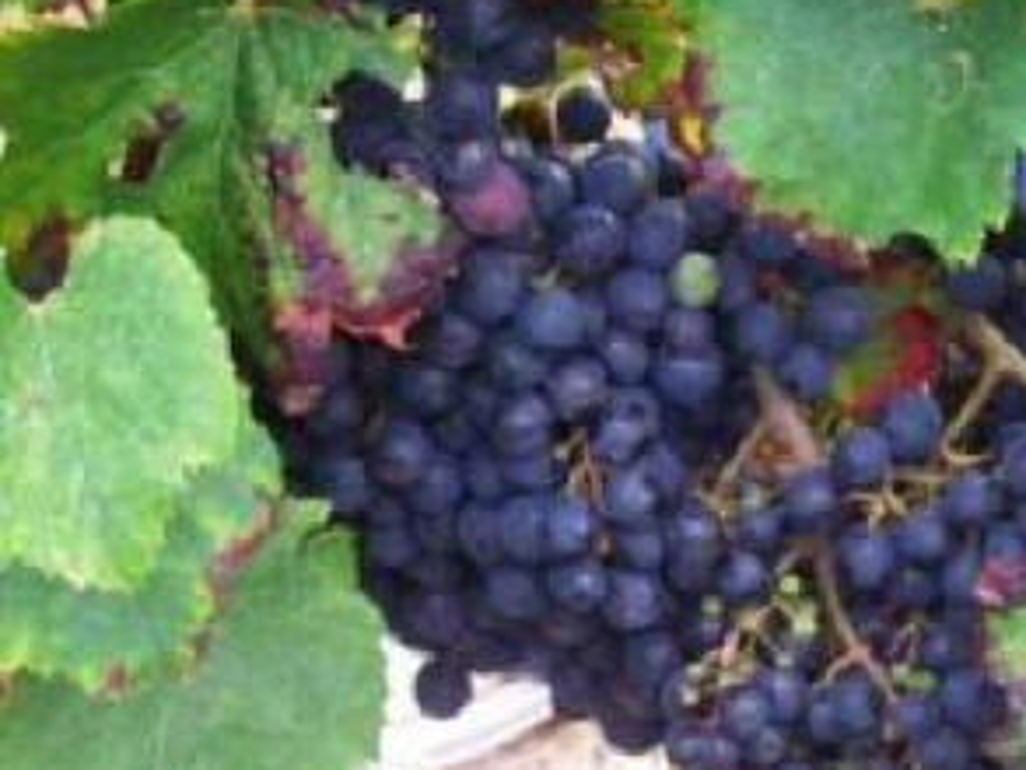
How much distance separates the camera from the surface at column 61, row 715?
=> 1032 mm
How far from the surface at column 985, row 498 is the grape stem at column 817, row 544?
=> 45 mm
Tell me the distance from the viewpoint to the surface at column 852, row 278.
=> 1029 mm
Distance between the surface at column 99, row 295 and the surface at column 852, row 278 please
=> 183 mm
What's the range from the camera to the grape stem at column 817, row 544?
=> 1038 mm
Please tell me the depth of the surface at column 99, row 295 as seen from the camera.
=> 930 mm
Need depth of the surface at column 985, row 498 from the camera.
=> 1020 mm
